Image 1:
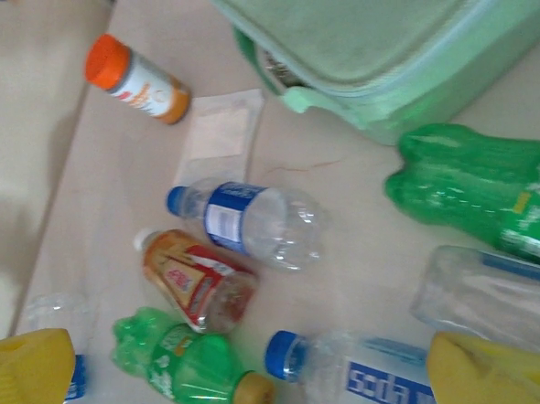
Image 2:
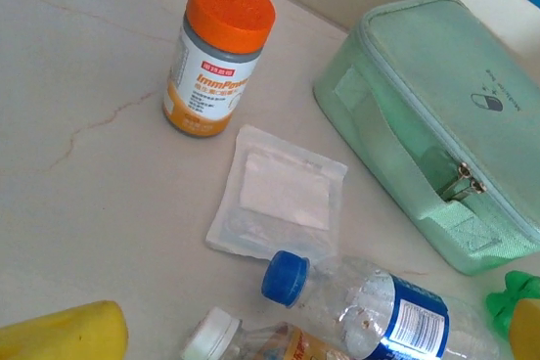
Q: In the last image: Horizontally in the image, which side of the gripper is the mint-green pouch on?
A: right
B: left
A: A
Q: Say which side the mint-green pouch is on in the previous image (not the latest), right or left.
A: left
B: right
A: B
